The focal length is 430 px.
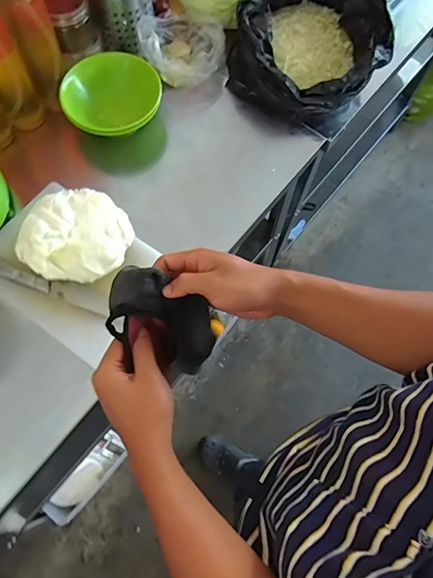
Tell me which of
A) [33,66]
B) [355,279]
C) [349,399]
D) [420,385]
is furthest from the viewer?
[355,279]

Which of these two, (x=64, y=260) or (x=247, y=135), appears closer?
(x=64, y=260)

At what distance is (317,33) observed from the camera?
2.703 feet

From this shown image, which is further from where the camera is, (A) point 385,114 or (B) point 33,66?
(A) point 385,114

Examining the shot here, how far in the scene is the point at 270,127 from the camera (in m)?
0.813

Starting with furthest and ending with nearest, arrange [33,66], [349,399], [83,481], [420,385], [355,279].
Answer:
[355,279] → [349,399] → [83,481] → [33,66] → [420,385]

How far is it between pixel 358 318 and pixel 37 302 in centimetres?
47.6

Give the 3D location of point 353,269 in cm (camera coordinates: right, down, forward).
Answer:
(50.9, -7.0, 156.4)

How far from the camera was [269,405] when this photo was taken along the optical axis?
139.5 centimetres

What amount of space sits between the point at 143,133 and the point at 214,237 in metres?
0.239

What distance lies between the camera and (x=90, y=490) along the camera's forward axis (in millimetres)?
1114

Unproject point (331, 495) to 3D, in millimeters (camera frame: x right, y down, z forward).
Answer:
(96, 171, 348)

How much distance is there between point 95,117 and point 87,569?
3.958 feet

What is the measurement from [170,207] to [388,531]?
0.641 m

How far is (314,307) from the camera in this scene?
44.7 cm

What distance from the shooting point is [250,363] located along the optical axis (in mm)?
1404

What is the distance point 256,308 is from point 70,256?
1.017 ft

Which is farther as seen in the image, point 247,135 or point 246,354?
point 246,354

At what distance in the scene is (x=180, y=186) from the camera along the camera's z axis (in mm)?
789

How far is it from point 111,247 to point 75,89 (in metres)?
0.302

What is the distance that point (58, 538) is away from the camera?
4.066ft

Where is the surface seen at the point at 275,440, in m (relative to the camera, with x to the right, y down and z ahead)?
(0.195, 0.493, 1.375)

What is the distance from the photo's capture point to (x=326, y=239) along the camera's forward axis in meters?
1.541
